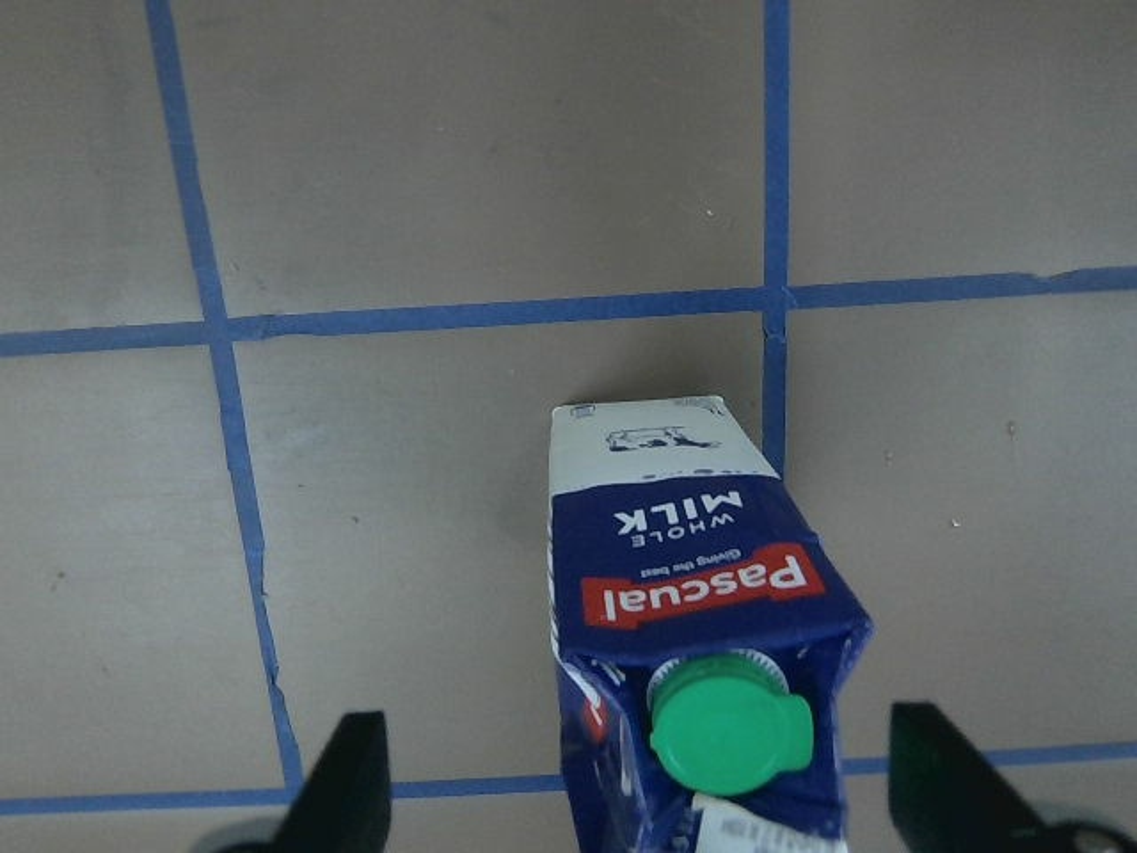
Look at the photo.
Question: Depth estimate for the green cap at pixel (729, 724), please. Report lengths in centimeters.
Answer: 18.3

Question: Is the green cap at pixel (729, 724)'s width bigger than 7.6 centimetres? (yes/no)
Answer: no

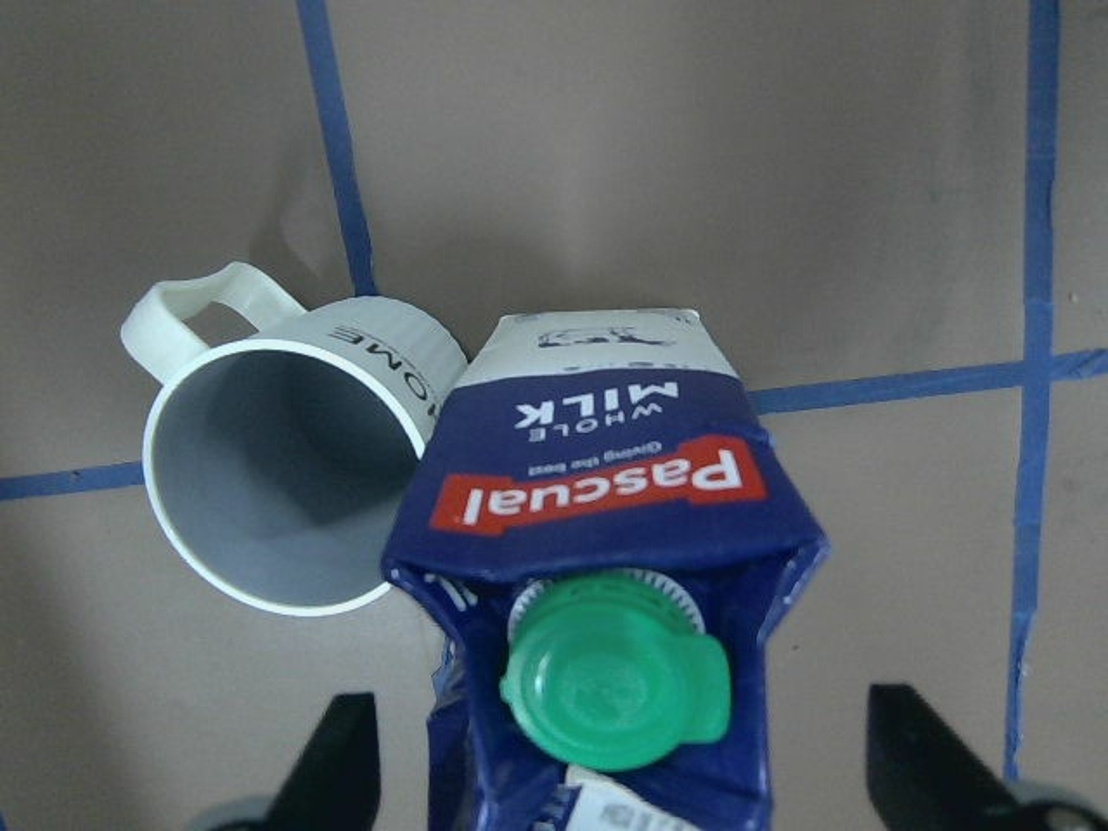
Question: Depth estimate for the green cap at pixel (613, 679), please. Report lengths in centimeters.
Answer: 12.3

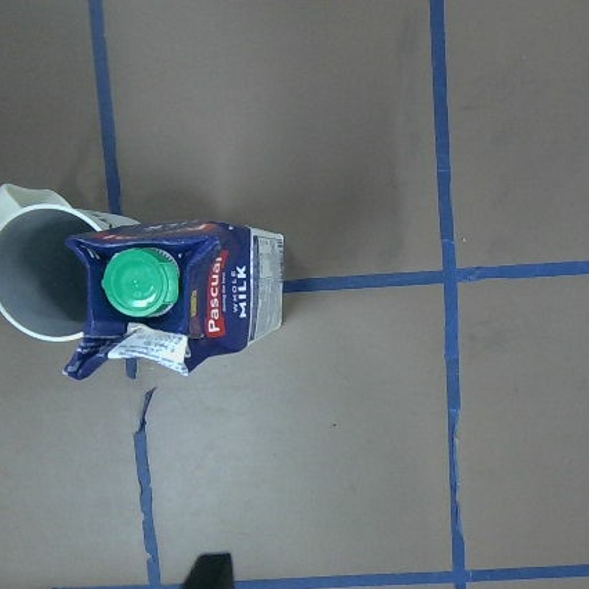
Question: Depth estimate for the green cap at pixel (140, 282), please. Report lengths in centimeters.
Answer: 28.9

